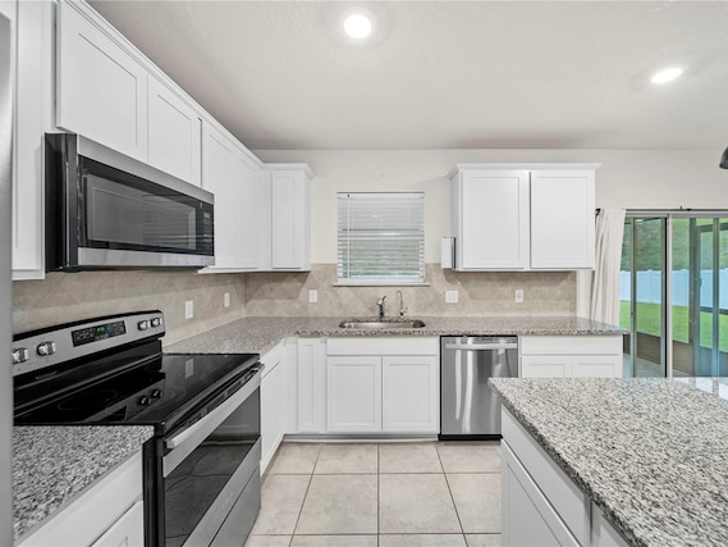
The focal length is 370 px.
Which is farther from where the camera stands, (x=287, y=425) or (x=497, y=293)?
(x=497, y=293)

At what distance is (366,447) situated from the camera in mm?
2902

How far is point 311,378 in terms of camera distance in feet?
9.67

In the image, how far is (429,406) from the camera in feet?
9.58

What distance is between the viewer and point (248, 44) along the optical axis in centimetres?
191

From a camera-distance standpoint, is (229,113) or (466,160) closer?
(229,113)

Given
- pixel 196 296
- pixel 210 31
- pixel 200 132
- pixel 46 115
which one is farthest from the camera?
pixel 196 296

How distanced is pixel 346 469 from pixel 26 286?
2080 millimetres

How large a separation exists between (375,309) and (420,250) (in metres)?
0.72

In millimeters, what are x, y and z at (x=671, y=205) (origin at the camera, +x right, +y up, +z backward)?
(2967, 654, -3458)

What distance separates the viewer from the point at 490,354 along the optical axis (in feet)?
9.37

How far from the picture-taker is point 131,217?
1434 mm

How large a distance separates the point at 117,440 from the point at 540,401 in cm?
130

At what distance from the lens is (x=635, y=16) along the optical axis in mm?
1623

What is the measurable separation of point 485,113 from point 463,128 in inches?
12.2

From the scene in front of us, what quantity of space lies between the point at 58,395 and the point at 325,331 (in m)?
1.72

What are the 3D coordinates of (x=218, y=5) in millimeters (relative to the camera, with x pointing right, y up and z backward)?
(-631, 1163, -1647)

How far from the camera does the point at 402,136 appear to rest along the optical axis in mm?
3195

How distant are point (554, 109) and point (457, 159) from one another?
40.9 inches

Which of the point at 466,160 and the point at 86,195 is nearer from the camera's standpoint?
the point at 86,195

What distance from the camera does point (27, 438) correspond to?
1.05m

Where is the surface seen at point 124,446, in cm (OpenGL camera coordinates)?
(-65, -47, -104)

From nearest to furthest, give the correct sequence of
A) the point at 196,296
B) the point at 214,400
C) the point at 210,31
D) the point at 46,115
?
the point at 46,115 → the point at 214,400 → the point at 210,31 → the point at 196,296
